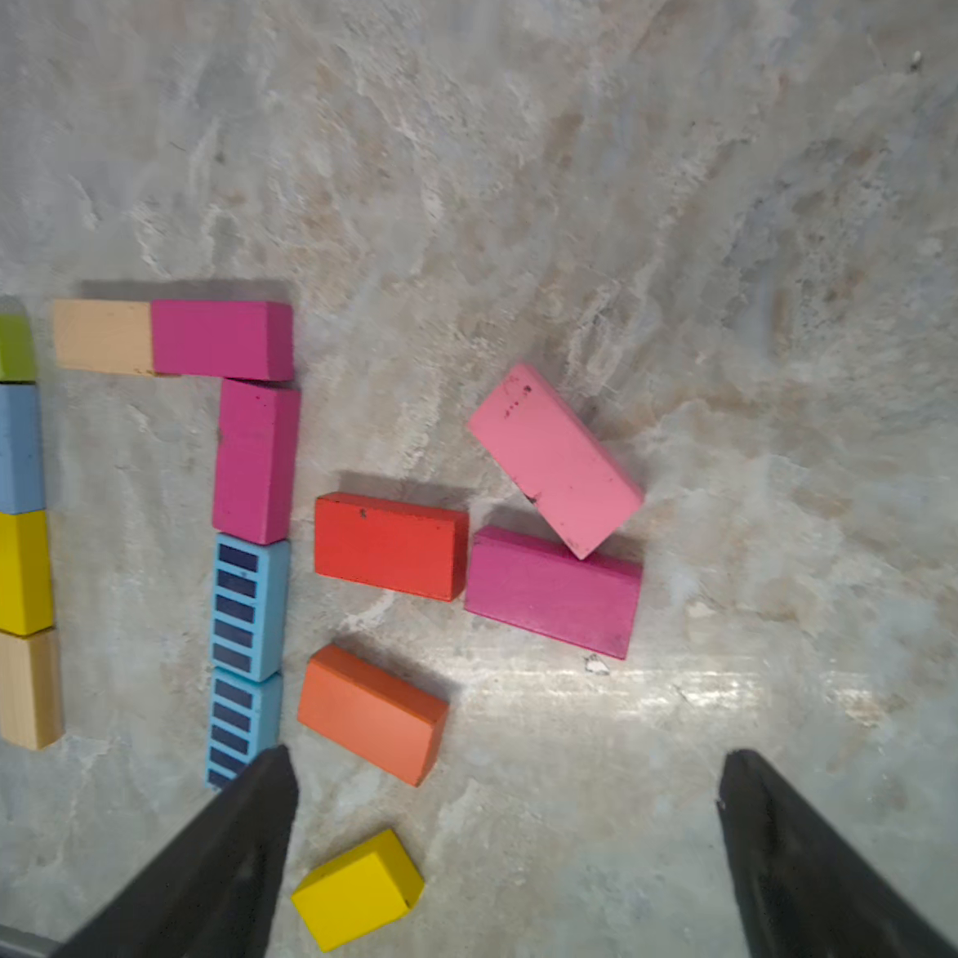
Q1. sideways move needed to align with the magenta block? Give it in mm.
A1. left: 108

Q2. What's the approach-axis offset to the magenta block from the fingertips? Give it in mm. Digits only.
A2. 140

